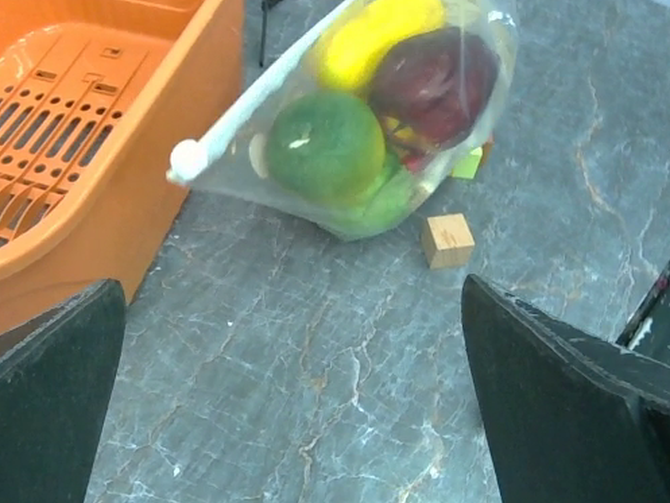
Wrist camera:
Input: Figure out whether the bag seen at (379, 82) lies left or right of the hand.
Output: right
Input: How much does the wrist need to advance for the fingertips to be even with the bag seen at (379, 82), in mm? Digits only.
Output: 193
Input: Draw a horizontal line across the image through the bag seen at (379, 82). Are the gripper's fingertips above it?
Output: no
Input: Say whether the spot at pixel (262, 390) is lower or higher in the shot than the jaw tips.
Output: lower
